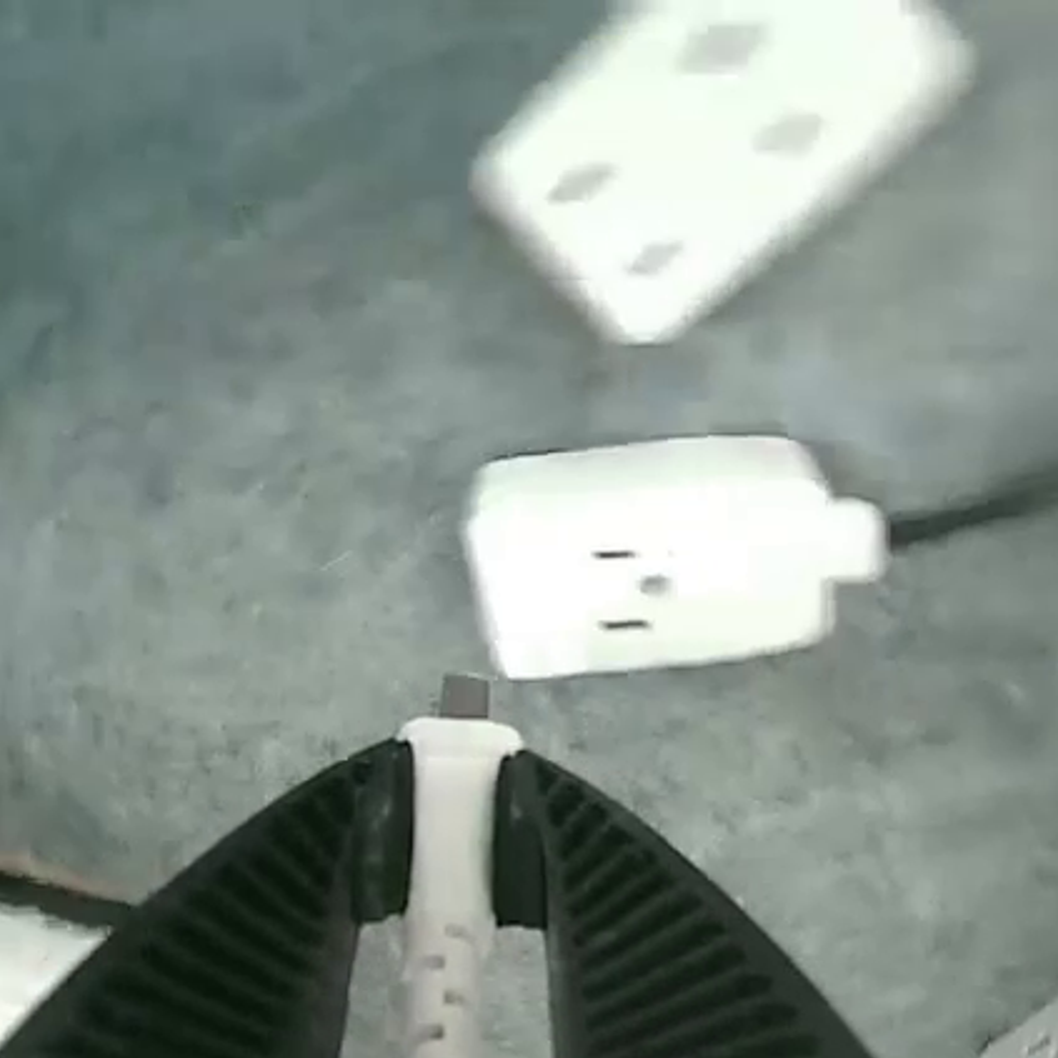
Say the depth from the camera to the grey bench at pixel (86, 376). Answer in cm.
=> 17.2 cm
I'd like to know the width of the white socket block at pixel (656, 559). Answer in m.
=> 0.033 m
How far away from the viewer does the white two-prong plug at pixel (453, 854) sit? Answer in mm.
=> 128 mm
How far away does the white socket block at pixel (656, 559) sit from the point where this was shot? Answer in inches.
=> 6.2 in
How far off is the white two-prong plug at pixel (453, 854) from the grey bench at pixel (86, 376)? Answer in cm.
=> 9.7 cm
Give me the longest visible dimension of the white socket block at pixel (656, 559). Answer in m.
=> 0.060 m
